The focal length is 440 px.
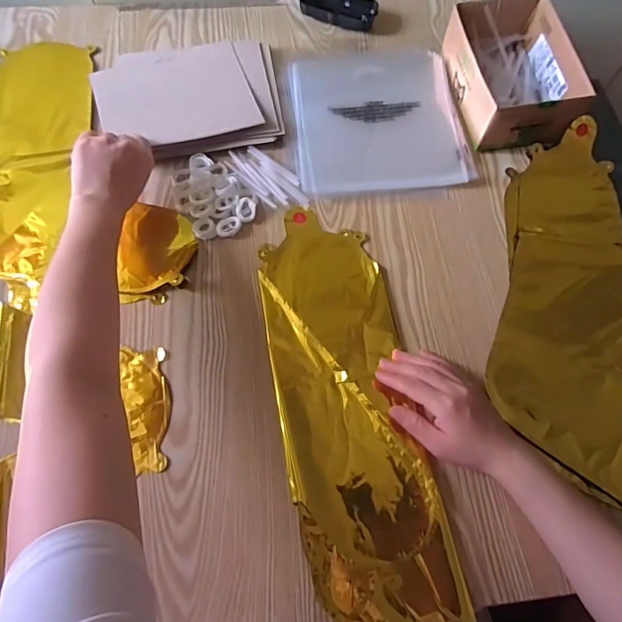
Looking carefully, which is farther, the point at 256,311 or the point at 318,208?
the point at 318,208

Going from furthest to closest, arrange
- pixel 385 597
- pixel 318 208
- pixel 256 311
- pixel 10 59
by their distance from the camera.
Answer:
pixel 10 59 > pixel 318 208 > pixel 256 311 > pixel 385 597

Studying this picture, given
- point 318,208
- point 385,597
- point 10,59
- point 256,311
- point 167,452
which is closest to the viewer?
point 385,597

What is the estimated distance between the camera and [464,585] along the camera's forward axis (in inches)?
15.09

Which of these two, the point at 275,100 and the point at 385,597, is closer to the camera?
the point at 385,597

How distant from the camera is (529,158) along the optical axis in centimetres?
55.3

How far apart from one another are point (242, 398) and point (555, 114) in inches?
19.21

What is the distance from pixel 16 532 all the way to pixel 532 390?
1.459 feet

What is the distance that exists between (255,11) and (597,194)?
1.809ft

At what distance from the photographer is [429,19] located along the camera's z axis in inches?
25.93

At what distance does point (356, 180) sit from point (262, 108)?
157mm

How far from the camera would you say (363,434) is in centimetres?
42.9

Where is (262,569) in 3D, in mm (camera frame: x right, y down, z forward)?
(-43, 230, 391)

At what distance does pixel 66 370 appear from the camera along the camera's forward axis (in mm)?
309

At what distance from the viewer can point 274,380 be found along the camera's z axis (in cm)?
44.9

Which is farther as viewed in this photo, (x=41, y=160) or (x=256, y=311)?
(x=41, y=160)

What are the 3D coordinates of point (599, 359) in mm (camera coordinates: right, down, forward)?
(307, 52, 459)

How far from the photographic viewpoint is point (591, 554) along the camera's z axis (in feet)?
1.197

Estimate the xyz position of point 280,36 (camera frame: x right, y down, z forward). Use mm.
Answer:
(-44, -401, 639)

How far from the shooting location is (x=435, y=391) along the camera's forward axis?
1.319 feet

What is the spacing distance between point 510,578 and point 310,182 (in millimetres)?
461

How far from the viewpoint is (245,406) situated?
44.2 cm

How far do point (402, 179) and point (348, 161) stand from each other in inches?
2.81
